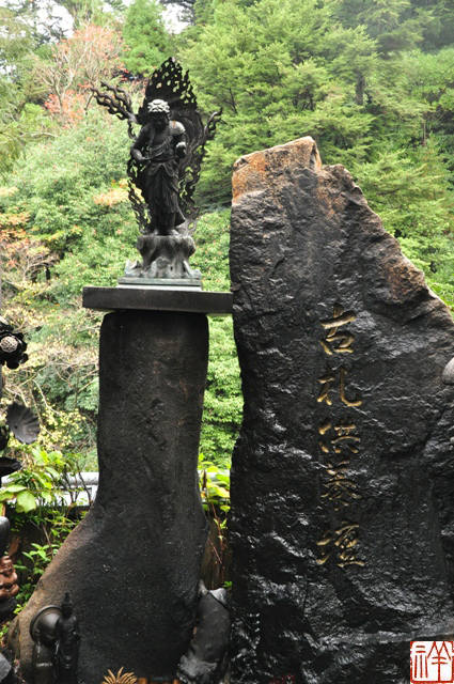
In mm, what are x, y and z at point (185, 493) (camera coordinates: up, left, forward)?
(-840, 231, 3824)

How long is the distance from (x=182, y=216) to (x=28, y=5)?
17.6 m

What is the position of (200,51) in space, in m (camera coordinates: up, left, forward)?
(5.69, 0.52, 13.51)

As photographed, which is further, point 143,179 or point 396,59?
point 396,59

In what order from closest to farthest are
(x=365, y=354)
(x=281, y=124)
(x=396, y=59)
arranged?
(x=365, y=354) < (x=281, y=124) < (x=396, y=59)

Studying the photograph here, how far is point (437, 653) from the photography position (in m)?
3.55

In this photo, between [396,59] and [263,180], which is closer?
[263,180]

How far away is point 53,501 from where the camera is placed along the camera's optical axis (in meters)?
4.93

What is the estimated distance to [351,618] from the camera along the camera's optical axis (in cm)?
365

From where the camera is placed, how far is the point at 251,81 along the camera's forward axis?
12.5 m

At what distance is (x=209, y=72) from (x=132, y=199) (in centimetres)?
983

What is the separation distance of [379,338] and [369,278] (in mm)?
324

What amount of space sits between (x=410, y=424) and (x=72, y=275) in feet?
27.6

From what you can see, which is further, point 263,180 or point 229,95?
point 229,95

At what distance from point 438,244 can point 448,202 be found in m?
1.97

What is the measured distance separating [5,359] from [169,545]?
52.2 inches

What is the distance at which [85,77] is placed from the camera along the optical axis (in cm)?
1555

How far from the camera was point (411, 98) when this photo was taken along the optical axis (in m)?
14.6

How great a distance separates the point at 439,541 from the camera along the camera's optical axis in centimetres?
368

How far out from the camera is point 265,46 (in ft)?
42.5

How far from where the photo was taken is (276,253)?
12.1 ft

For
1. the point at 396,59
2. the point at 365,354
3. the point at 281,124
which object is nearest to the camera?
the point at 365,354

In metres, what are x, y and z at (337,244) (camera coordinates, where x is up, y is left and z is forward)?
(0.52, -0.59, 3.67)
